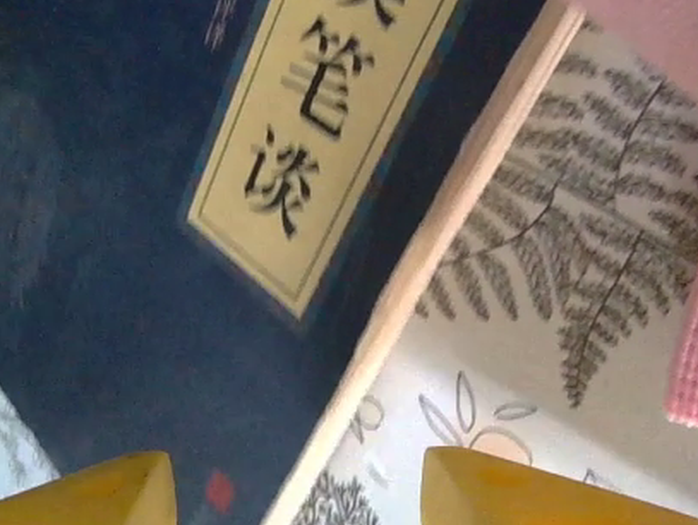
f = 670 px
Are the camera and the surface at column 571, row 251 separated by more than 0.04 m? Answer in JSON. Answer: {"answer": true}
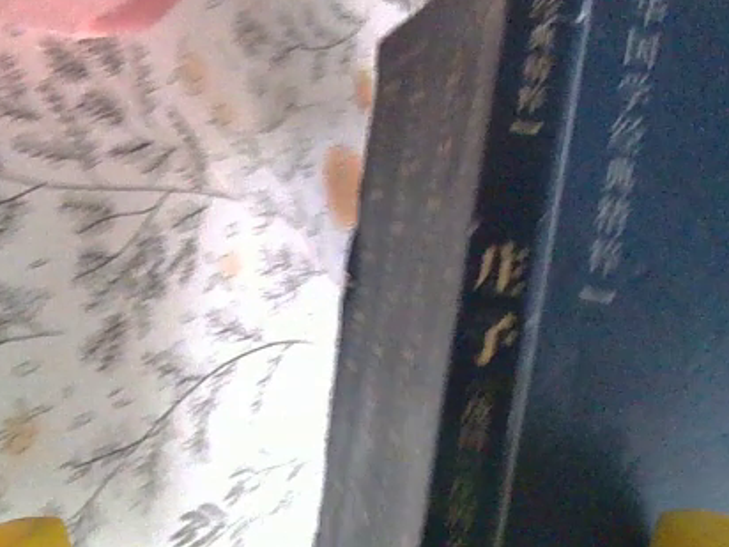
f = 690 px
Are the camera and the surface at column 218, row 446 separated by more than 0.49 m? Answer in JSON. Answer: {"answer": false}
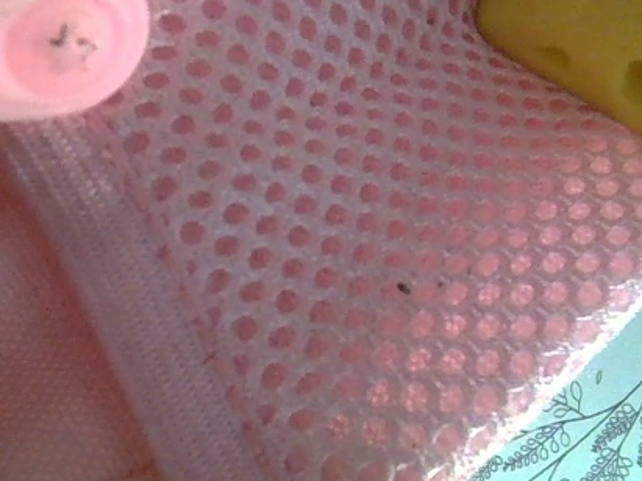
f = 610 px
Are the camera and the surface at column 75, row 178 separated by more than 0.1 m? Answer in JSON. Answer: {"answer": false}
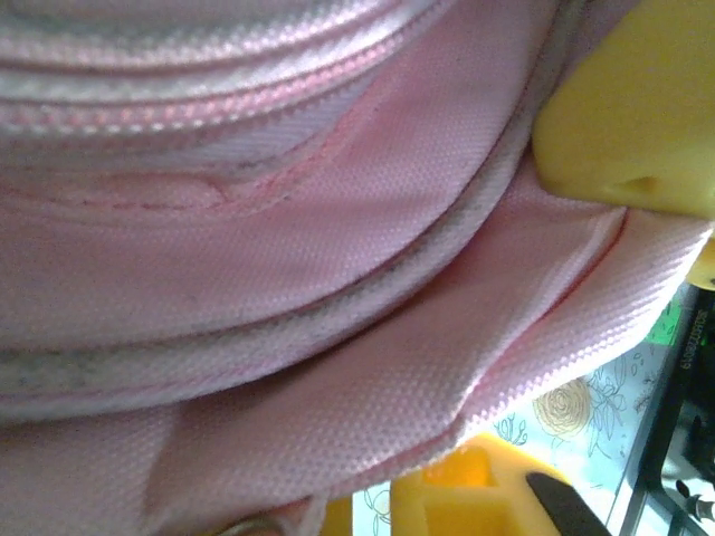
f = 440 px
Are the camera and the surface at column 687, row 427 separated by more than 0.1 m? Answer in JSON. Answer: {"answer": true}
